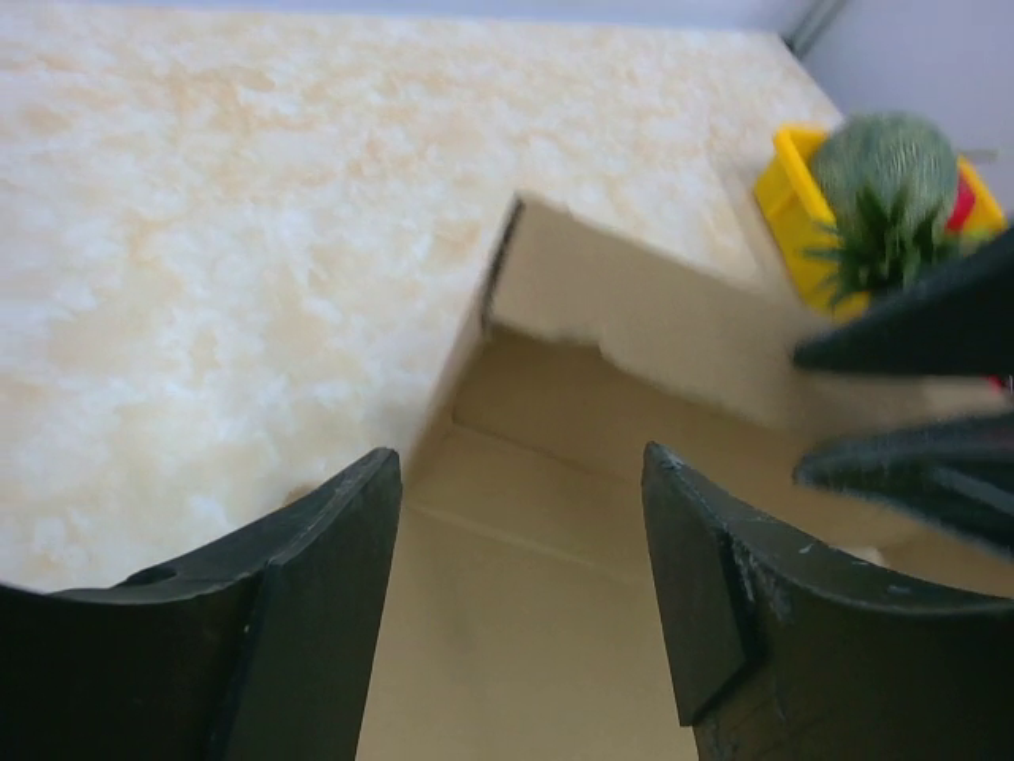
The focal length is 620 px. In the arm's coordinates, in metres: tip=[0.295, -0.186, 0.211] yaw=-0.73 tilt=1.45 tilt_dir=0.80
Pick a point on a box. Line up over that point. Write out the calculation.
Box: at (518, 650)
Where the gripper would land: (400, 622)
Gap right in the picture ≈ 0.062 m
Gap up in the picture ≈ -0.009 m
Picture right, in the arm's axes = (cos(yaw), sin(yaw)) = (cos(-0.73), sin(-0.73)) = (0.745, -0.667)
Picture up, in the arm's axes = (-sin(yaw), cos(yaw)) = (0.667, 0.745)
Move = gap right × picture right + gap up × picture up = 0.062 × (0.745, -0.667) + (-0.009) × (0.667, 0.745) = (0.040, -0.048) m
New position = tip + move = (0.295, -0.186) + (0.040, -0.048) = (0.335, -0.234) m
Length of the move = √(0.040² + (-0.048)²) = 0.062 m
Already lined up (within 0.02 m)? 0.062 ≥ 0.02, so no
